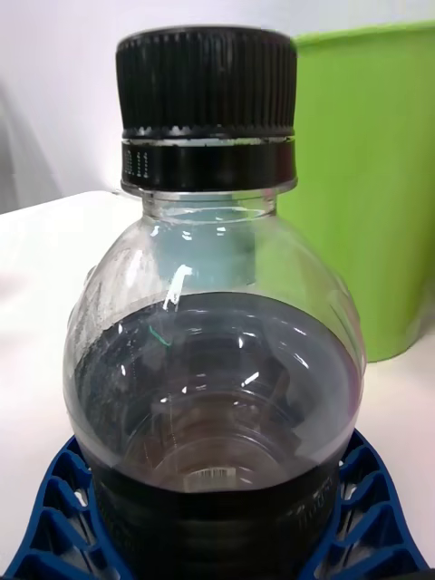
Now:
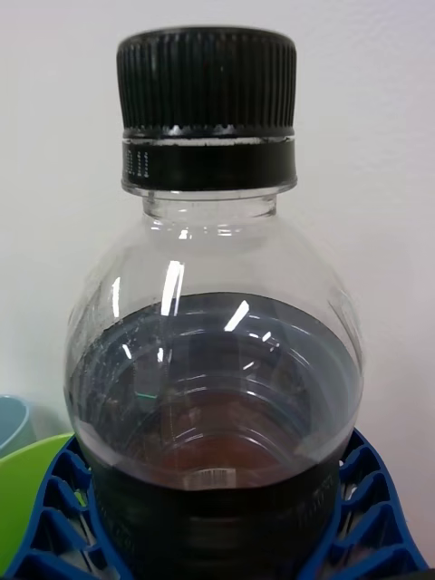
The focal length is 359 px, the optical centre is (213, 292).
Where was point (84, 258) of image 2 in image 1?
out of view
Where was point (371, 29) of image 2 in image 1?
out of view
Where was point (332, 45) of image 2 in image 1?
out of view
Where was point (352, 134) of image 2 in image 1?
out of view
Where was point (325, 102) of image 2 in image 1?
out of view
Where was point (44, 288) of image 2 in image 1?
out of view
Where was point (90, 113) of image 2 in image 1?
out of view
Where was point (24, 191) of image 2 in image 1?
out of view
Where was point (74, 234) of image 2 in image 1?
out of view
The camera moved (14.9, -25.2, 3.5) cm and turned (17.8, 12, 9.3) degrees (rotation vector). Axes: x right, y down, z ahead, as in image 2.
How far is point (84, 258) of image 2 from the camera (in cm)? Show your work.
Match in image 1: out of view, so can't triangulate
Depth ≈ 33.1 cm
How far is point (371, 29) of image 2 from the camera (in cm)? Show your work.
Match in image 1: out of view, so can't triangulate
Depth ≈ 21.4 cm
